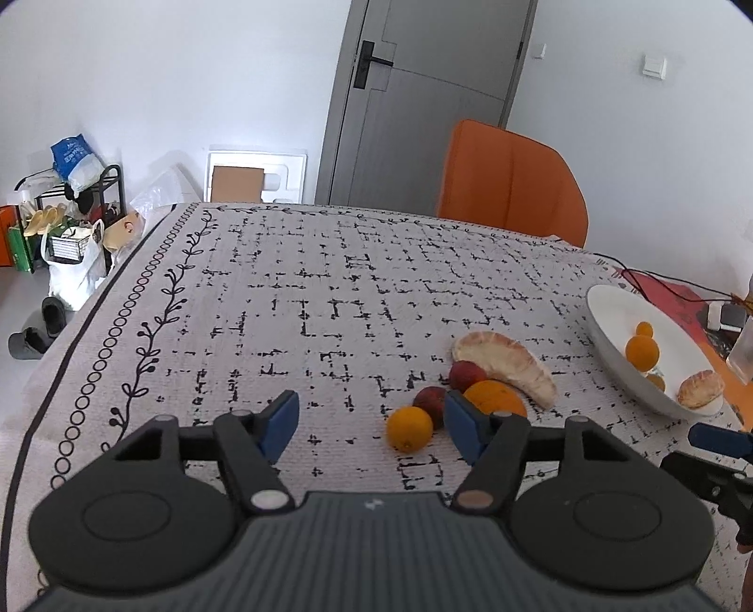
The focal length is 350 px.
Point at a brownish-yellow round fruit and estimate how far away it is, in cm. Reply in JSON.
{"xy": [409, 426], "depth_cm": 17.7}
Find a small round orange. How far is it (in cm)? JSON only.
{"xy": [490, 396], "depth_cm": 18.4}
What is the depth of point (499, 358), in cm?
24.2
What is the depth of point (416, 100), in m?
1.41
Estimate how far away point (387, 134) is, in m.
1.49
